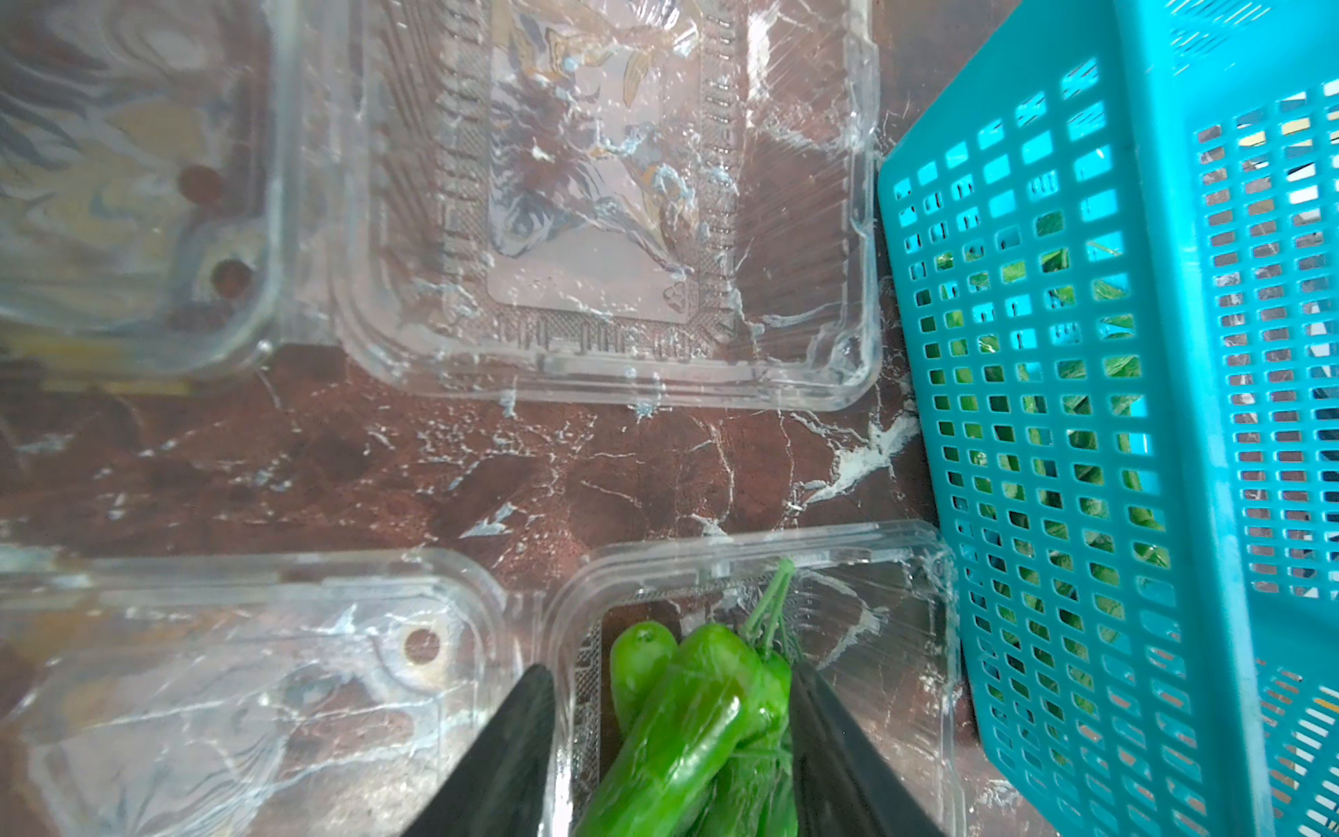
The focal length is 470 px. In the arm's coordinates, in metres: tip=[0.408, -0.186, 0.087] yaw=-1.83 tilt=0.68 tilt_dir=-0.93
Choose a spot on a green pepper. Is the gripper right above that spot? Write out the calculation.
Green pepper: at (644, 649)
Where the gripper would land: (576, 588)
Error right in the picture ≈ 0.019 m
Error up in the picture ≈ -0.019 m
Picture right, in the arm's axes = (cos(yaw), sin(yaw)) = (cos(-1.83), sin(-1.83)) = (-0.256, -0.967)
Picture up, in the arm's axes = (-sin(yaw), cos(yaw)) = (0.967, -0.256)
Move = error right × picture right + error up × picture up = 0.019 × (-0.256, -0.967) + (-0.019) × (0.967, -0.256) = (-0.023, -0.014) m
Goal = tip + move = (0.408, -0.186) + (-0.023, -0.014) = (0.385, -0.200) m
Distance to move = √((-0.023)² + (-0.014)²) = 0.027 m
Lined up (within 0.02 m)? 0.027 ≥ 0.02, so no
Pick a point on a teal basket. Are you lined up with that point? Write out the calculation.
Teal basket: at (1109, 193)
Where the gripper would land: (576, 588)
Error right in the picture ≈ 0.119 m
Error up in the picture ≈ 0.107 m
Picture right, in the arm's axes = (cos(yaw), sin(yaw)) = (cos(-1.83), sin(-1.83)) = (-0.256, -0.967)
Picture up, in the arm's axes = (-sin(yaw), cos(yaw)) = (0.967, -0.256)
Move = error right × picture right + error up × picture up = 0.119 × (-0.256, -0.967) + 0.107 × (0.967, -0.256) = (0.073, -0.142) m
Goal = tip + move = (0.408, -0.186) + (0.073, -0.142) = (0.481, -0.328) m
Distance to move = √(0.073² + (-0.142)²) = 0.160 m
Lined up (within 0.02 m)? 0.160 ≥ 0.02, so no
